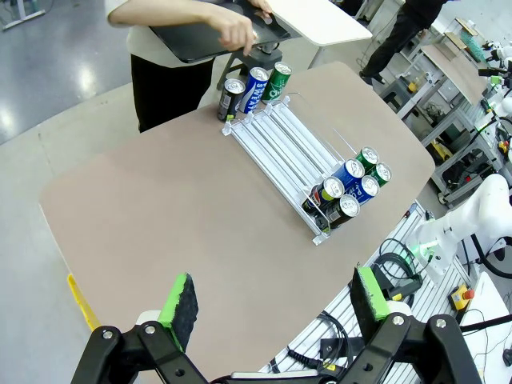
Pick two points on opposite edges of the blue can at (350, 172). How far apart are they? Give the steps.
Real size: about 4.8 cm
Edge pixels: (342, 164), (357, 179)
Size in the image = sqrt((357 - 342)^2 + (179 - 164)^2) = 21 px
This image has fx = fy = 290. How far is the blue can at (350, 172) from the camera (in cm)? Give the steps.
Depth = focal length * real size / size in the image = 290 * 4.8 / 21 = 66.3 cm
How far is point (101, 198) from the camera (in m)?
0.570
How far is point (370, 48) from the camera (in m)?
3.285
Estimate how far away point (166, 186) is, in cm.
62.9
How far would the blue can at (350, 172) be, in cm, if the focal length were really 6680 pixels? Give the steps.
Depth = focal length * real size / size in the image = 6680 * 4.8 / 21 = 1526.9 cm
